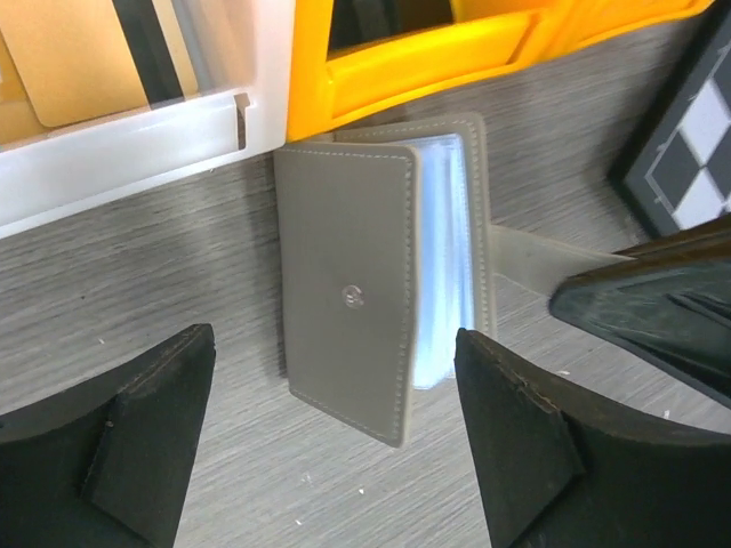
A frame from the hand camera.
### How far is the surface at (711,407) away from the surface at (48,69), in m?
0.473 m

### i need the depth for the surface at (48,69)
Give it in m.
0.153 m

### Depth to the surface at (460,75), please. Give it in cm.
19.5 cm

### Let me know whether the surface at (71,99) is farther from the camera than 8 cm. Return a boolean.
true

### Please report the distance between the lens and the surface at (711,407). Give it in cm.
39.3 cm

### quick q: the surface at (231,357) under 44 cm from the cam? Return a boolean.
true

